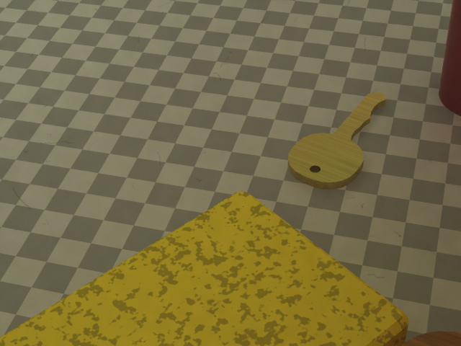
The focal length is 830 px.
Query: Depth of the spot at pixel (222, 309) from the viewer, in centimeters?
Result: 22.2
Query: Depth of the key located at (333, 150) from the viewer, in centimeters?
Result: 31.2
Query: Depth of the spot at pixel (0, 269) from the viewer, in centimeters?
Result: 27.9
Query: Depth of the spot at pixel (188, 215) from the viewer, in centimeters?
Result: 29.4
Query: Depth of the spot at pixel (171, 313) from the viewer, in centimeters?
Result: 22.2
